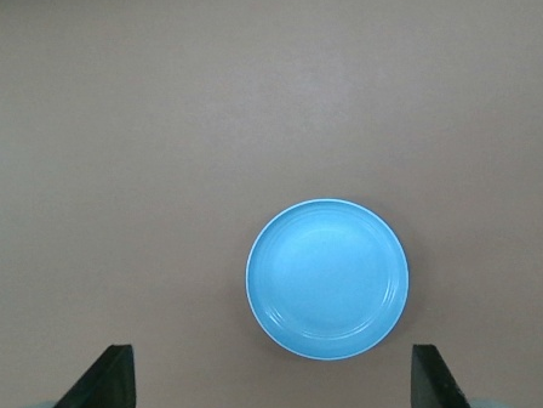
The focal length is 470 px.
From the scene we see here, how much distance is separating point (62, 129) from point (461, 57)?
0.510m

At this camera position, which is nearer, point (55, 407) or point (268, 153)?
point (55, 407)

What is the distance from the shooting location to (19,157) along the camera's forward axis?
0.622 meters

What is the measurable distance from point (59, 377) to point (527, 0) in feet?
2.503

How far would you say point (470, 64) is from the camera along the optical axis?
0.552 m

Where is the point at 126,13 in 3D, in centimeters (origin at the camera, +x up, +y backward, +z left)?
(24.0, -59.1, 18.2)

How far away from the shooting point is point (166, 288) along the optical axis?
24.35 inches

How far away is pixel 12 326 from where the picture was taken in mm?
644

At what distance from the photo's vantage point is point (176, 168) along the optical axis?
60.3cm

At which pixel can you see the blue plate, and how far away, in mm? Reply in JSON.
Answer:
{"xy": [327, 278], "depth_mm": 590}

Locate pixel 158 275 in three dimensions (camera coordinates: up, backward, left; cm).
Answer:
(-9.0, -61.8, 14.4)

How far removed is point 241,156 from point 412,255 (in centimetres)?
24.8

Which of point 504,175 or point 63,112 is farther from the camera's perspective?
point 63,112

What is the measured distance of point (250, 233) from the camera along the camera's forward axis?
60.1cm

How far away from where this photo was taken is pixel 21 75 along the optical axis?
61.2 centimetres

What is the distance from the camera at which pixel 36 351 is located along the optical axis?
64.4 centimetres

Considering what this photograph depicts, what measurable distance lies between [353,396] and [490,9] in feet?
1.687

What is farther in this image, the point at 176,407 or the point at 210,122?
the point at 176,407
